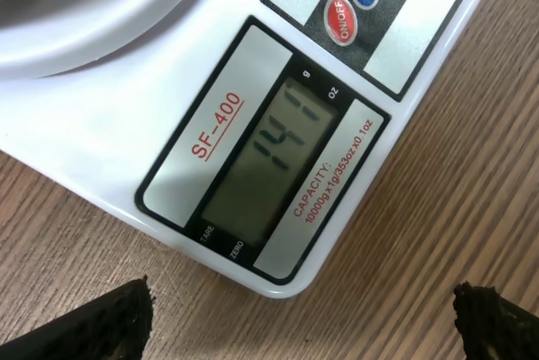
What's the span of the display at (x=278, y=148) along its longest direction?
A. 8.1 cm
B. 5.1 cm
B. 5.1 cm
